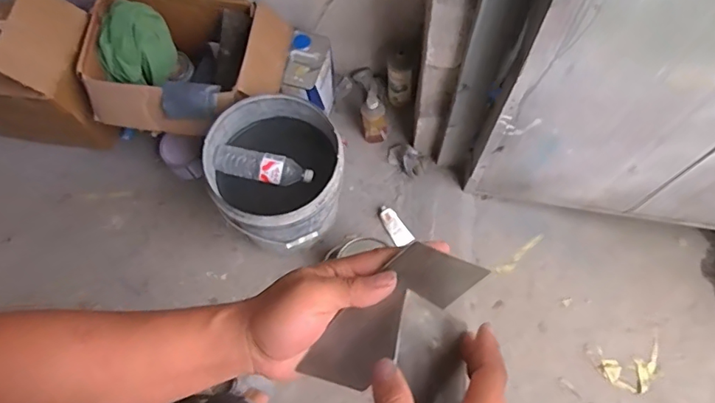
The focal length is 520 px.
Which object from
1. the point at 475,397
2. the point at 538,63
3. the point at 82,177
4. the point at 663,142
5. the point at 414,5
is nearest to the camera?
the point at 475,397

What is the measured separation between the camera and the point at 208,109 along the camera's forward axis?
1.23 m

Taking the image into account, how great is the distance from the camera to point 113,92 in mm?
1260

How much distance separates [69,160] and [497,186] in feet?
4.12

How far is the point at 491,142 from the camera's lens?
3.999ft

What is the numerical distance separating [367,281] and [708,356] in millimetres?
1549

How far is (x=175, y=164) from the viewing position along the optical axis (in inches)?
57.19

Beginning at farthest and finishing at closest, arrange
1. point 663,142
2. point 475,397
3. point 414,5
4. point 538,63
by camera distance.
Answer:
point 414,5
point 663,142
point 538,63
point 475,397

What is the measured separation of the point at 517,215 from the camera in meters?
1.53

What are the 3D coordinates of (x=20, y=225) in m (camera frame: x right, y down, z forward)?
(-0.964, 0.068, 1.474)

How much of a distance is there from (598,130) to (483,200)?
47.5 centimetres

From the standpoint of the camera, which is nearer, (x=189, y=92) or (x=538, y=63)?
(x=538, y=63)

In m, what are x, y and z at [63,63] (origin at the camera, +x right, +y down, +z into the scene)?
(-0.748, -0.350, 1.312)

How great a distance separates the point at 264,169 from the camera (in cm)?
118.6

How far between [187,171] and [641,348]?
1364mm

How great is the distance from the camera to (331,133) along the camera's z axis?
3.903ft

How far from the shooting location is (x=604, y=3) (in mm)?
784

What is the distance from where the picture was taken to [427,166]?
59.93 inches

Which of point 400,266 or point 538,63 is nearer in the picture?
point 400,266

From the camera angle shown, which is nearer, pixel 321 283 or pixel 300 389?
pixel 321 283

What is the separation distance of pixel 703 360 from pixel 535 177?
2.413ft

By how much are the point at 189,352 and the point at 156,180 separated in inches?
52.11

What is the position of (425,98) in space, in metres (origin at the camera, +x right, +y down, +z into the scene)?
(0.172, -0.259, 1.297)
